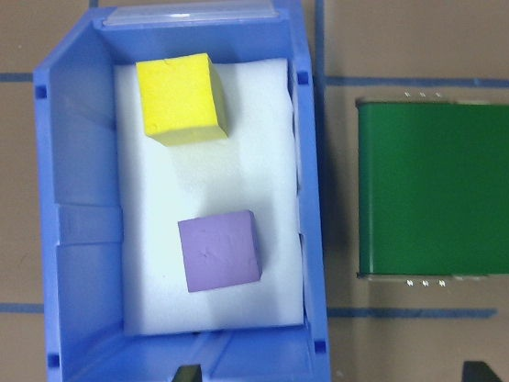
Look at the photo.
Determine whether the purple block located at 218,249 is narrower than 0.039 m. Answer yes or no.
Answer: no
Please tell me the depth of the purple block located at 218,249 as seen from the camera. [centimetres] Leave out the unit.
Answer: 36.7
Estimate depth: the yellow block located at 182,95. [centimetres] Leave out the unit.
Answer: 36.4
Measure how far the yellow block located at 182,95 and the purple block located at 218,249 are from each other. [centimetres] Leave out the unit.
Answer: 13.5
